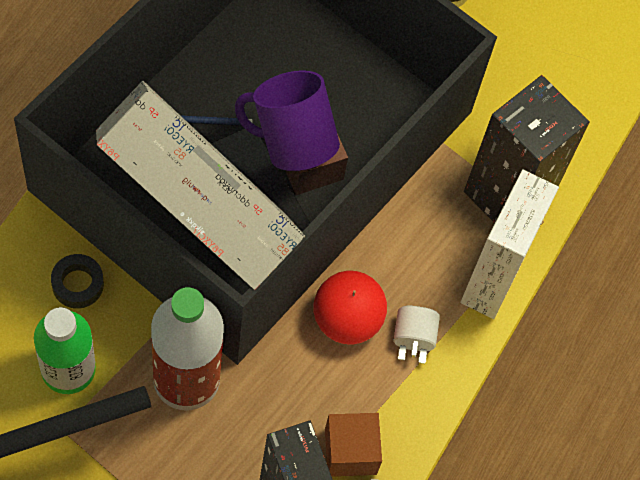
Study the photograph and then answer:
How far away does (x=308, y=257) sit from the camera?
172.1cm

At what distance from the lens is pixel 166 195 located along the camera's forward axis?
1611 mm

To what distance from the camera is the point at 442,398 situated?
179.0 cm

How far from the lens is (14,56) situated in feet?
8.690

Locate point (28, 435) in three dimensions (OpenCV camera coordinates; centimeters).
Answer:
(-27.9, 18.7, 163.4)

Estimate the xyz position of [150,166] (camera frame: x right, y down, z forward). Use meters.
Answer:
(-0.159, -0.069, 1.605)

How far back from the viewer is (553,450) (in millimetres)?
2465

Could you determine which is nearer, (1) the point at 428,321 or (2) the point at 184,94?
(1) the point at 428,321

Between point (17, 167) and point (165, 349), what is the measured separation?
3.377 feet

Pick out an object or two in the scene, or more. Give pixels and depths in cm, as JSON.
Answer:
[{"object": "block", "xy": [353, 444], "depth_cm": 170.7}]

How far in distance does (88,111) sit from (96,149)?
6.4cm

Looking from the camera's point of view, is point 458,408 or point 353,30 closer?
point 458,408

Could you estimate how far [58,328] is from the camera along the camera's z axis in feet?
5.390

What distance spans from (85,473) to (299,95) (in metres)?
0.449

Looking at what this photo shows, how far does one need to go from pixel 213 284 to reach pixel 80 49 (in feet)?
3.646

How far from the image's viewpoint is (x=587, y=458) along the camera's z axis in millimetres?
2464

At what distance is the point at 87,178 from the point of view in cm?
166.8
